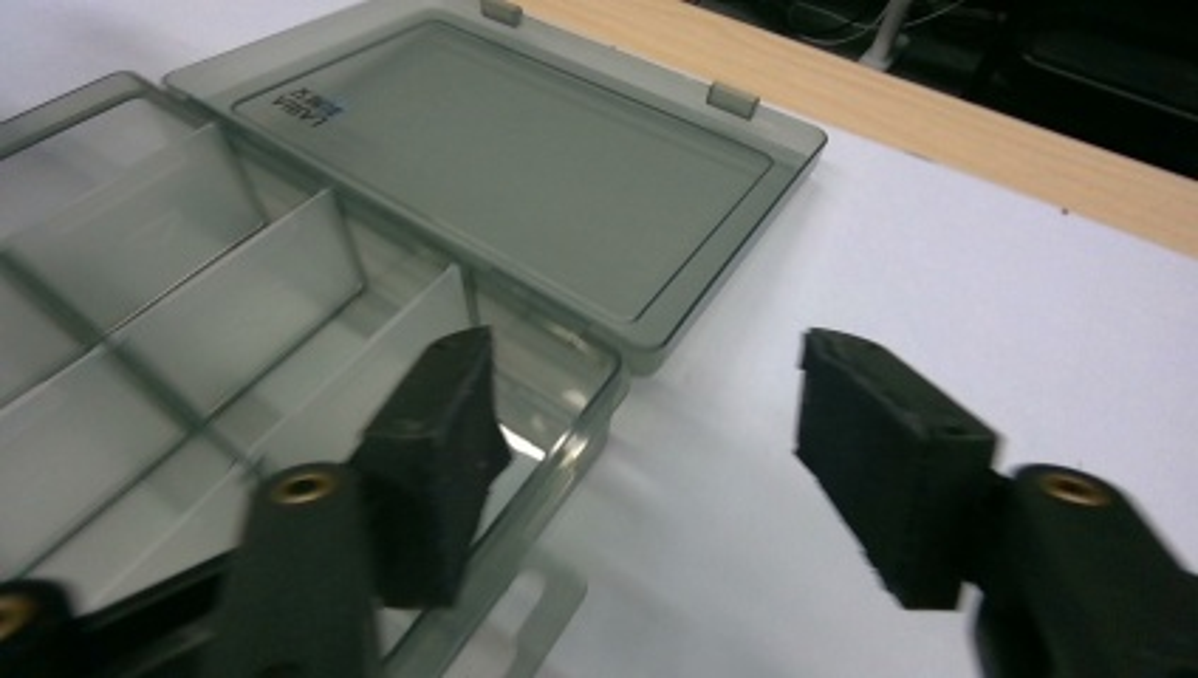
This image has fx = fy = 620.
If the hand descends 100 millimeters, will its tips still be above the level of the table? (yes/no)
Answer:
No
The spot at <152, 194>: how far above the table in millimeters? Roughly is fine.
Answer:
34 millimeters
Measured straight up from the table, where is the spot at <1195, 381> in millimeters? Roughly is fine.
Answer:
0 millimeters
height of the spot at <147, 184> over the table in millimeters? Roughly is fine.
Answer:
37 millimeters
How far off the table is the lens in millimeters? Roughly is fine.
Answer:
158 millimeters
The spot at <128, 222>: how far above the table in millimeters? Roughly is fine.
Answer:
31 millimeters
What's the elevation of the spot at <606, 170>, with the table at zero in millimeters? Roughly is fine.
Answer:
0 millimeters
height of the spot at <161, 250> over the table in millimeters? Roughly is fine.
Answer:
17 millimeters
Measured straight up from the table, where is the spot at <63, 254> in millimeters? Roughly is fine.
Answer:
33 millimeters
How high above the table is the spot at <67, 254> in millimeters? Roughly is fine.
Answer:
32 millimeters
